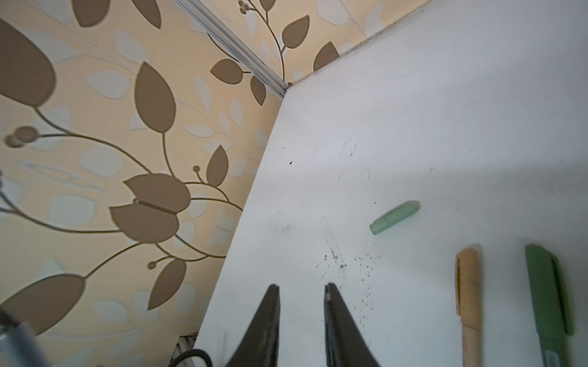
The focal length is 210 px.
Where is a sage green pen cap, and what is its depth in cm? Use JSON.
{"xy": [409, 208], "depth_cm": 23.9}
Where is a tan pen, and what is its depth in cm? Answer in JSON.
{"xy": [468, 302], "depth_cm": 17.4}
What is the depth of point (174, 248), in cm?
49.8
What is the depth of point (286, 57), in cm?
59.4
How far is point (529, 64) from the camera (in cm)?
21.9
